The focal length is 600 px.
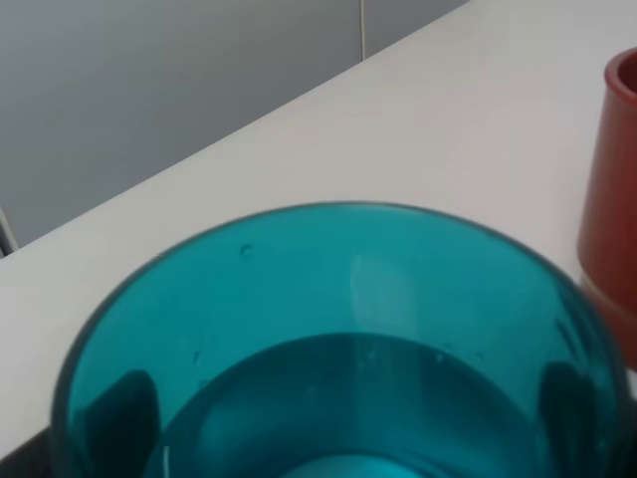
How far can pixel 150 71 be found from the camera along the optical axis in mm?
452

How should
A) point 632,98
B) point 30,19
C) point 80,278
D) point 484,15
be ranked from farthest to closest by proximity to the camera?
point 484,15, point 30,19, point 80,278, point 632,98

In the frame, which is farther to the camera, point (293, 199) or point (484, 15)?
point (484, 15)

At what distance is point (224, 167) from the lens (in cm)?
35.3

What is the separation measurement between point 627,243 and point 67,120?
0.36 metres

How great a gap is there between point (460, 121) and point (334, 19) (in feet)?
0.77

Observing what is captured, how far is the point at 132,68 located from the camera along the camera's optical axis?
441 mm

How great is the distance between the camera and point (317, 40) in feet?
1.85

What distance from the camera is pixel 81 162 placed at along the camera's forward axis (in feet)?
1.43

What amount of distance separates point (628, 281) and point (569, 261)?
6.9cm

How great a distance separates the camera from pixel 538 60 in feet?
1.61

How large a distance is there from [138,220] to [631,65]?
0.23 m

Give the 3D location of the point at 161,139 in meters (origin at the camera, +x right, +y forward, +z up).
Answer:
(-0.122, 0.477, 0.076)

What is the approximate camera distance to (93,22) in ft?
1.35

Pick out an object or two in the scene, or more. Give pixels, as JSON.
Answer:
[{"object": "cup", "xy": [338, 298]}]

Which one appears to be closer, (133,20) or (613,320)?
(613,320)

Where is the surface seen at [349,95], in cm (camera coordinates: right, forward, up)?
(2.4, 44.6, 10.4)

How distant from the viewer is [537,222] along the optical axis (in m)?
0.28
